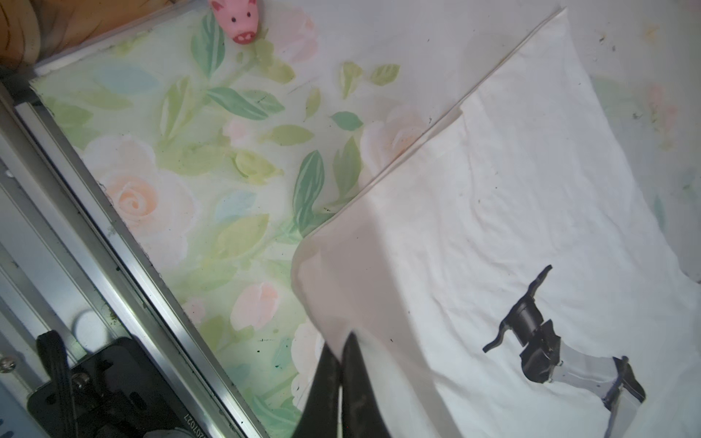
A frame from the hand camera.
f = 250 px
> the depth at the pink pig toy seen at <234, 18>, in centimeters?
In this image, the depth of the pink pig toy seen at <234, 18> is roughly 17.6 centimeters.
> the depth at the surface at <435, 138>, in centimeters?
In this image, the depth of the surface at <435, 138> is roughly 23.7 centimeters.
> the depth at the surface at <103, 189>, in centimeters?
In this image, the depth of the surface at <103, 189> is roughly 18.0 centimeters.
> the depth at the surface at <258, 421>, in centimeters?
In this image, the depth of the surface at <258, 421> is roughly 22.3 centimeters.
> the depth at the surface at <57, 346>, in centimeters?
In this image, the depth of the surface at <57, 346> is roughly 15.4 centimeters.
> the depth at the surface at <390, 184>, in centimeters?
In this image, the depth of the surface at <390, 184> is roughly 22.8 centimeters.
